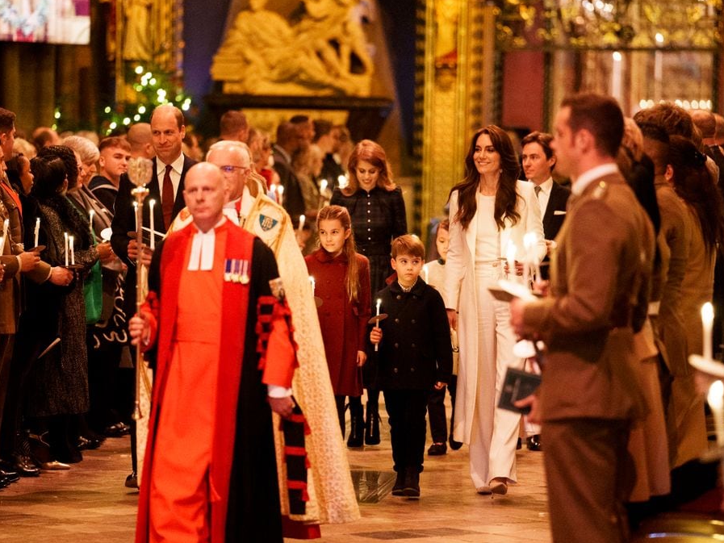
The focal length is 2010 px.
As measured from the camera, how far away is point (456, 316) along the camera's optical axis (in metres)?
12.1

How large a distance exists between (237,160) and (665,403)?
2312 mm

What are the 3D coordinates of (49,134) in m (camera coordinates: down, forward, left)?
(-1.07, 15.70, 2.44)

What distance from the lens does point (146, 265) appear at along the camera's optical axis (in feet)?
34.1

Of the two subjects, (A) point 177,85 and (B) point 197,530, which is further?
(A) point 177,85

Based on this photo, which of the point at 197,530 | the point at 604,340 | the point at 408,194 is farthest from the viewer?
the point at 408,194

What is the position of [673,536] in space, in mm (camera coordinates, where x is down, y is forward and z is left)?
(1013, 7685, -1192)

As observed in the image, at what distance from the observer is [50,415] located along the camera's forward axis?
42.2 ft

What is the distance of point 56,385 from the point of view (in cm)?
1287

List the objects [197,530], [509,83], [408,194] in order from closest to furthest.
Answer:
[197,530]
[408,194]
[509,83]

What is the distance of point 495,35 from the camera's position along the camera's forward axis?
2790 centimetres

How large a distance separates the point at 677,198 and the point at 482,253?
2.97m

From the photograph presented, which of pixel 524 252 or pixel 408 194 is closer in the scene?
pixel 524 252

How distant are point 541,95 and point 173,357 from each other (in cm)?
2624

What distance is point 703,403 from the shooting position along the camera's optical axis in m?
9.34

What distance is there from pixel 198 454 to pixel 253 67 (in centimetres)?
2012

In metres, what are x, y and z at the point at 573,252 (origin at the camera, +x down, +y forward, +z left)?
(-0.07, 6.77, -0.71)

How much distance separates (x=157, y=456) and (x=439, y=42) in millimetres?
19769

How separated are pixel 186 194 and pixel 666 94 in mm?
29680

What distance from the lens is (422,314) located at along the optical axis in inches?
483

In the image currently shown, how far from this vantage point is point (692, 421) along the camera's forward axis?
9.23 metres

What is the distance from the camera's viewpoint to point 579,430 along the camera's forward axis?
6.80 meters

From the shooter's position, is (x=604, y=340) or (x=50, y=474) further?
(x=50, y=474)
